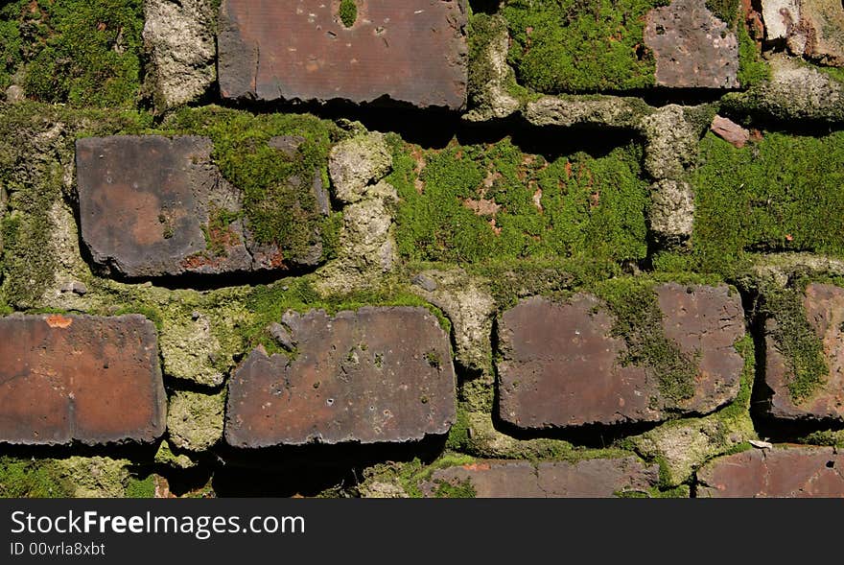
Input: For the log: distance between the old brick located at <596, 368> and the weathered brick located at <166, 210>?
Output: Looks like 20.6 cm.
